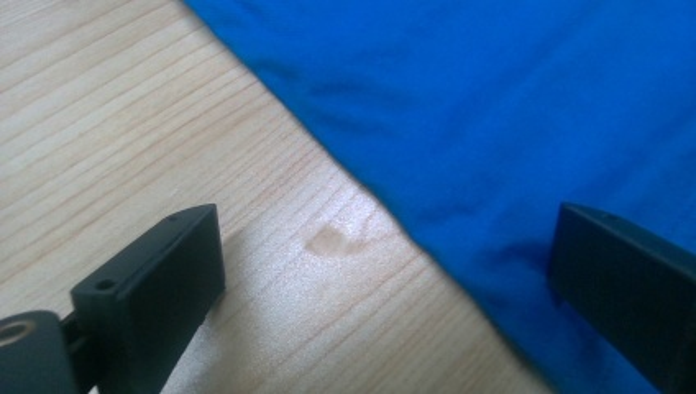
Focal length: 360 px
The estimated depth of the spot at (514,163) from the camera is 11 cm.
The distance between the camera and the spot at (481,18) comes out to 13 cm.
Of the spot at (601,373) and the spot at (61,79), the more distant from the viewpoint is the spot at (61,79).
